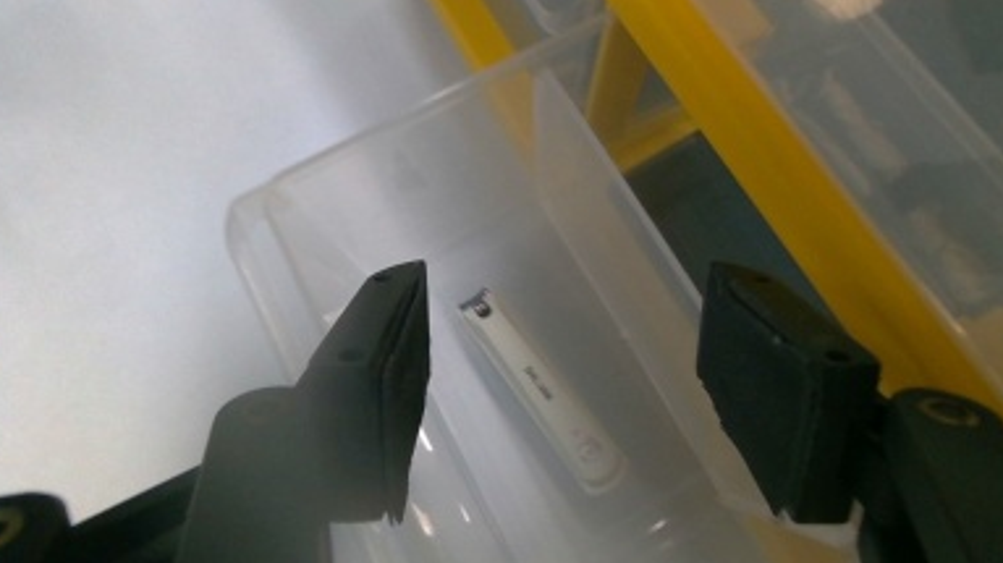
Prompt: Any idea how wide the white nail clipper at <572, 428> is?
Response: 12 millimetres

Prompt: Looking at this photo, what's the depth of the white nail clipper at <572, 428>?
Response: 167 millimetres

